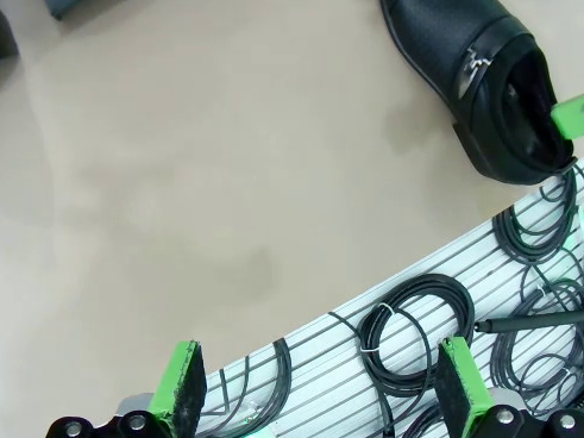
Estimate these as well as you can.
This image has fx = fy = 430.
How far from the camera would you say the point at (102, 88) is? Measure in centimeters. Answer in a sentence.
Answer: That's 31.7 cm.
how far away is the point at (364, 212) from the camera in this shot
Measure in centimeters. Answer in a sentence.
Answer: It's 37.8 cm away.
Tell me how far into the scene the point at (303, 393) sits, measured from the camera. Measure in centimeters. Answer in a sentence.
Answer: Its depth is about 56.0 cm.
